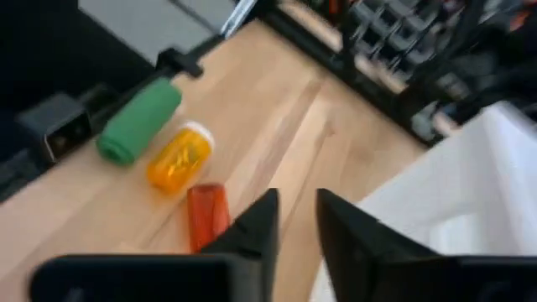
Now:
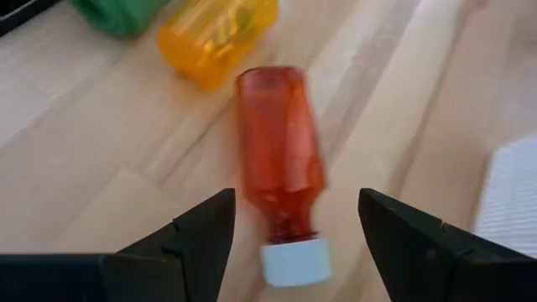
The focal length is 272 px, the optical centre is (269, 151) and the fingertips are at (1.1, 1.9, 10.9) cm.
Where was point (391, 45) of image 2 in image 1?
[277, 161]
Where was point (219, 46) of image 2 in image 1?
[178, 169]
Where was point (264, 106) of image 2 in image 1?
[201, 208]
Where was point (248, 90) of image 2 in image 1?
[193, 198]
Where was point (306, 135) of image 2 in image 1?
[223, 222]
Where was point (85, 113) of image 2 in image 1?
[99, 211]
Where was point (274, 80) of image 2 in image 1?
[207, 193]
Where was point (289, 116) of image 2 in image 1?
[214, 213]
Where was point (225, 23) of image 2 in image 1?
[182, 159]
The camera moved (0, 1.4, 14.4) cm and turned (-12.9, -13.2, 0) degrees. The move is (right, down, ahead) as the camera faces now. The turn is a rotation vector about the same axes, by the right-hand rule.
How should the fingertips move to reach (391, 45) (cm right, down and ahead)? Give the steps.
Match in image 1: (277, 161)
Lens distortion: small
Without the rotation = (277, 161) rotated by (12.9, 13.2, 0) degrees = (342, 98)
Parallax in y = 98 − 45 = 53 px
Pixels from centre = 98 − 151 = -53 px
Depth = (focal length × move down − pixels from centre × move ahead) / parallax = (272 × 1.4 − (-53) × 14.4) / 53 = (380.8 − (-763.2)) / 53 = 1144 / 53 = 21.6 cm
Right of the camera = (x − centre x) × depth / focal length = (391 − 269) × 21.6 / 272 = 9.7 cm
Down from the camera = (y − centre y) × depth / focal length = (45 − 151) × 21.6 / 272 = -8.4 cm
From the fingertips = (right, down, depth) − fingertips = (9.7, -8.4, 21.6) − (1.1, 1.9, 10.9) = (8.6, -10.3, 10.7) cm
Between the fingers? no
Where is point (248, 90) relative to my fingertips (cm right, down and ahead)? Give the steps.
Match in image 1: (193, 198)
Lens distortion: small
Without the rotation = (193, 198) rotated by (12.9, 13.2, 0) degrees = (258, 135)
Parallax in y = 135 − 90 = 45 px
Pixels from centre = 135 − 151 = -16 px
Depth = (focal length × move down − pixels from centre × move ahead) / parallax = (272 × 1.4 − (-16) × 14.4) / 45 = (380.8 − (-230.4)) / 45 = 611.2 / 45 = 13.6 cm
Right of the camera = (x − centre x) × depth / focal length = (248 − 269) × 13.6 / 272 = -1.0 cm
Down from the camera = (y − centre y) × depth / focal length = (90 − 151) × 13.6 / 272 = -3.1 cm
From the fingertips = (right, down, depth) − fingertips = (-1.0, -3.1, 13.6) − (1.1, 1.9, 10.9) = (-2.1, -5.0, 2.7) cm
Between the fingers? no
